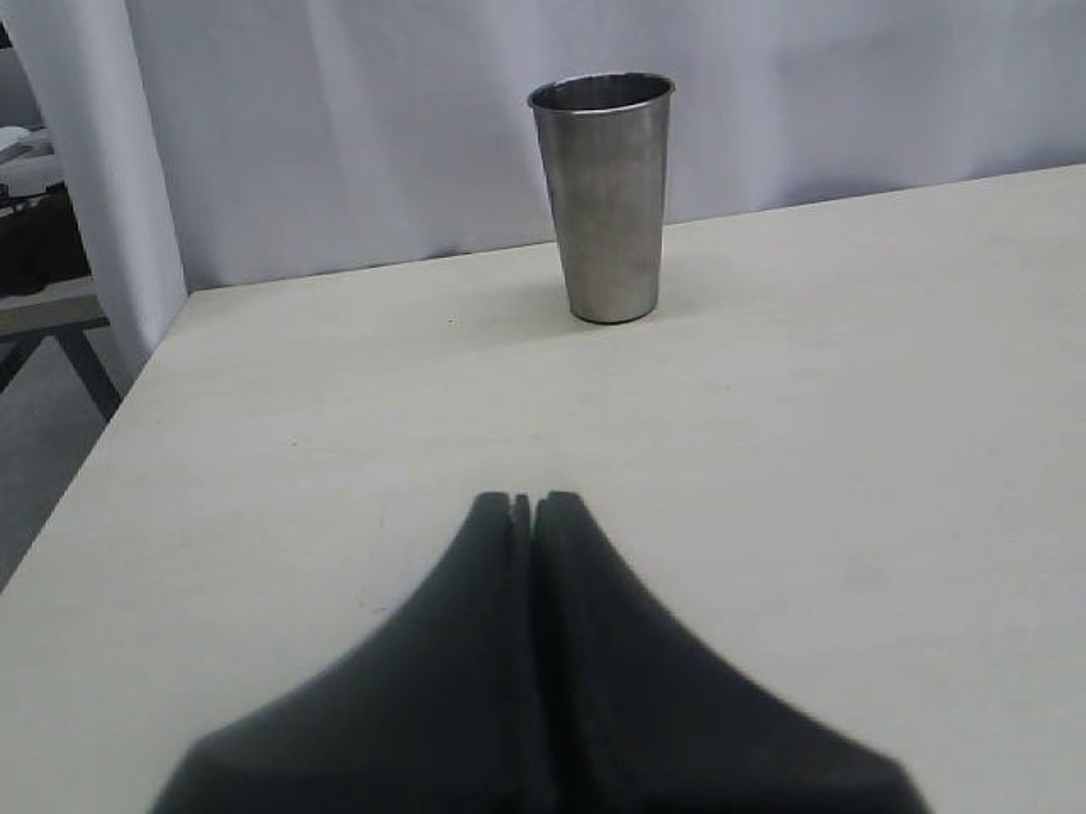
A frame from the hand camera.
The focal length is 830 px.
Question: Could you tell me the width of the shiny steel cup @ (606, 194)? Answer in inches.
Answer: Looks like 2.8 in.

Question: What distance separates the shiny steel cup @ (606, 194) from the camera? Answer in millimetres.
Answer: It's 500 mm away.

